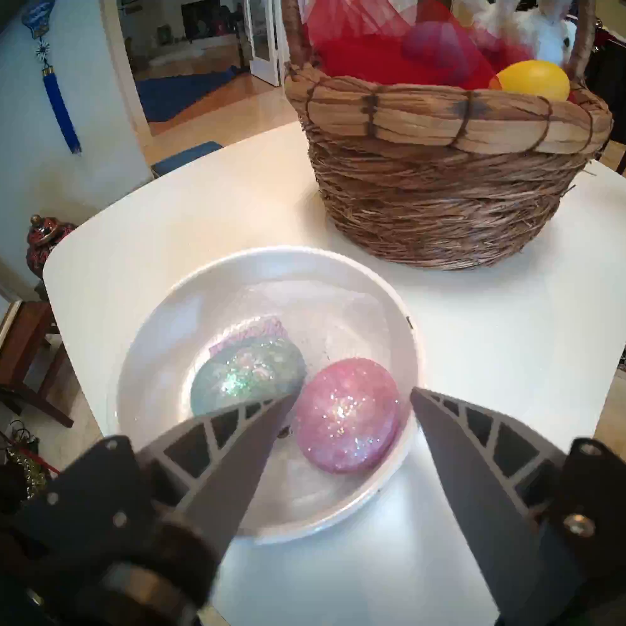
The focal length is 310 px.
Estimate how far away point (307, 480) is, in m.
0.134
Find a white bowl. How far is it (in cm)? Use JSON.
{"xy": [337, 309], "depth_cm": 17.6}
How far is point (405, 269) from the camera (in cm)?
23.6
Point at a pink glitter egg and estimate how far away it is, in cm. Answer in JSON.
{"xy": [348, 409], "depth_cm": 11.3}
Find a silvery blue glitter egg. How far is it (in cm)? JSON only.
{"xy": [261, 368], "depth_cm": 12.4}
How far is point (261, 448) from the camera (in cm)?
9.6
